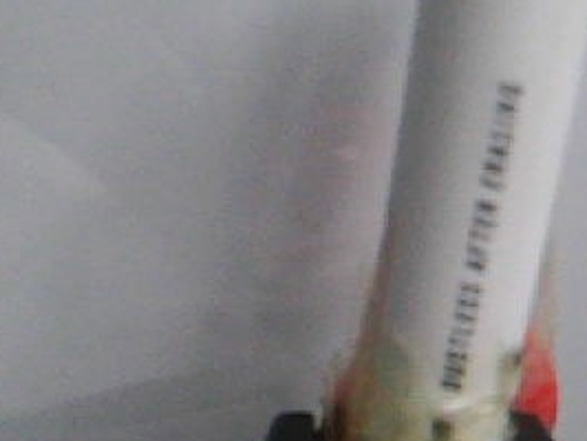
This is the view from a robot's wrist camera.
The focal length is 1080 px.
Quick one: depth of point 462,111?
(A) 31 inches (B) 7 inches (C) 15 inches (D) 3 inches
D
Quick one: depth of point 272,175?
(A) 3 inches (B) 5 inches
B
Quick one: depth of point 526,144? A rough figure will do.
3 inches
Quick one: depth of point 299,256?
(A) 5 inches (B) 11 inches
A
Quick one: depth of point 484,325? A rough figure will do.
4 inches
